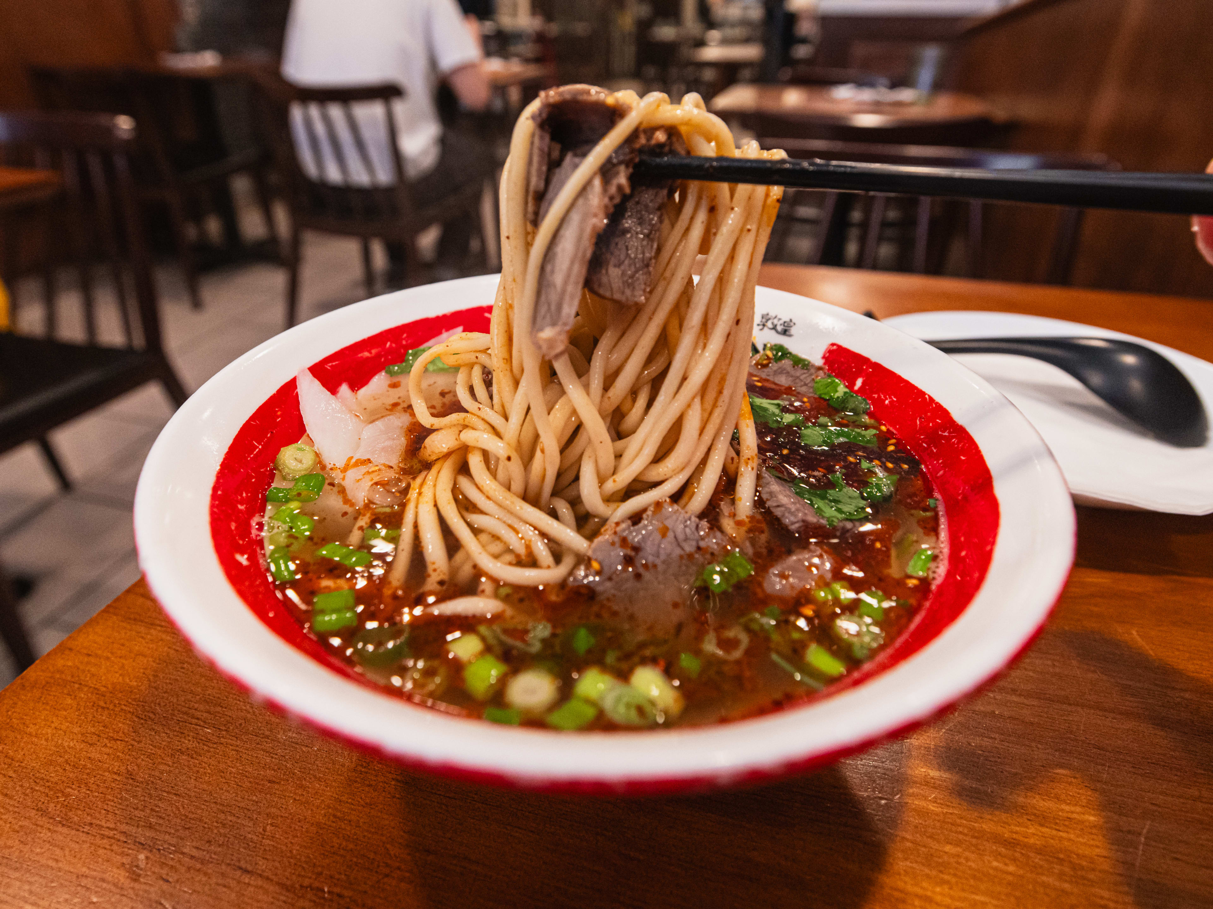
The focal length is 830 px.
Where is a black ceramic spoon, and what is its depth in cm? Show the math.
Pixel: (1114, 379)
Endpoints: (929, 341), (1206, 416)
Size in pixels = sqrt((1206 - 929)^2 + (416 - 341)^2) = 287 px
Actual size: about 10.2 cm
Distance = focal length * actual size / size in pixels = 830 * 10.2 / 287 = 29.5 cm
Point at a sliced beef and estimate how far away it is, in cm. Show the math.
Pixel: (594, 213)
Endpoints: (558, 354), (594, 87)
Size in pixels = sqrt((594 - 558)^2 + (354 - 87)^2) = 269 px
Actual size: about 6.6 cm
Distance = focal length * actual size / size in pixels = 830 * 6.6 / 269 = 20.4 cm
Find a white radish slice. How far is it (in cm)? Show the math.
Pixel: (328, 421)
Endpoints: (300, 370), (348, 458)
Size in pixels = sqrt((348 - 300)^2 + (458 - 370)^2) = 100 px
Actual size: about 3.1 cm
Distance = focal length * actual size / size in pixels = 830 * 3.1 / 100 = 25.7 cm
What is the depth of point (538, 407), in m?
0.239
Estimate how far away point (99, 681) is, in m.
0.215
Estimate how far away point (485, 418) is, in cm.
25.4
